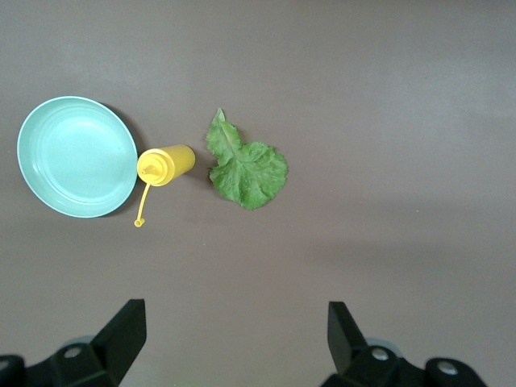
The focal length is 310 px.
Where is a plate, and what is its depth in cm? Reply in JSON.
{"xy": [77, 156], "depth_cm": 52.5}
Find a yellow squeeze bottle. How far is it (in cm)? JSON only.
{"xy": [160, 164], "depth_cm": 38.0}
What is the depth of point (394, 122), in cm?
50.7
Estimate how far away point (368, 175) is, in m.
0.53
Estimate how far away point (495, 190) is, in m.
0.53
